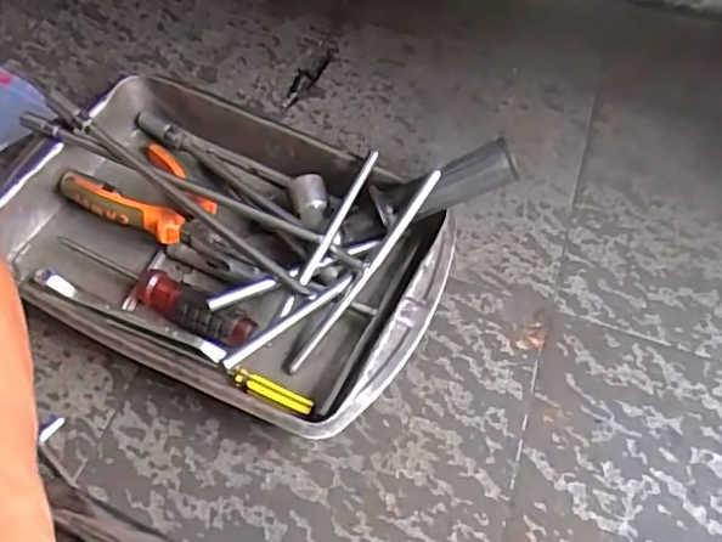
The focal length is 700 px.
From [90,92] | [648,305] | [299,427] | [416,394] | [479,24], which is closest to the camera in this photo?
[299,427]

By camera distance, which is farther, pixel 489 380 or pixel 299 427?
pixel 489 380

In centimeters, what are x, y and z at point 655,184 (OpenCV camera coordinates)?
(28.5, -8.4, 67.5)

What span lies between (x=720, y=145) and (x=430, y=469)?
0.47 m

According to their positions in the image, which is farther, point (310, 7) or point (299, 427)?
point (310, 7)

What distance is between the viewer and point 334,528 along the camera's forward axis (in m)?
0.49

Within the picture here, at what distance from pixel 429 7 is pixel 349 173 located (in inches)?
11.99

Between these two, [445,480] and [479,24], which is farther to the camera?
[479,24]

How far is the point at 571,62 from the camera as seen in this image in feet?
2.52

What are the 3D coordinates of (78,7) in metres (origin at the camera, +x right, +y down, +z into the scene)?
(-0.314, -0.292, 0.775)

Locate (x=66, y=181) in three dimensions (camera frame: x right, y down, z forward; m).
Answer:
(-0.252, -0.076, 0.595)

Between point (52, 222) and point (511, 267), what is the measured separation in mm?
401

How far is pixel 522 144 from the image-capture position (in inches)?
26.87

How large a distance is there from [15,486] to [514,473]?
0.38 metres

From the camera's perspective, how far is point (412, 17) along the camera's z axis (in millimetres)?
806

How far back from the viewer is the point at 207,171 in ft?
2.08

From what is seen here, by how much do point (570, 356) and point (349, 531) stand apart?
228 millimetres

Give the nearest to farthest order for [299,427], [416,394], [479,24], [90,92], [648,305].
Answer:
1. [299,427]
2. [416,394]
3. [648,305]
4. [90,92]
5. [479,24]

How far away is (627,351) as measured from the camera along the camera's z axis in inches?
22.74

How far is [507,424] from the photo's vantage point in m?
0.54

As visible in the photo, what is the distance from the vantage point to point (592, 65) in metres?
0.77

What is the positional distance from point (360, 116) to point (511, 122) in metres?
0.15

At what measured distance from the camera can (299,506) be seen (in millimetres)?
495
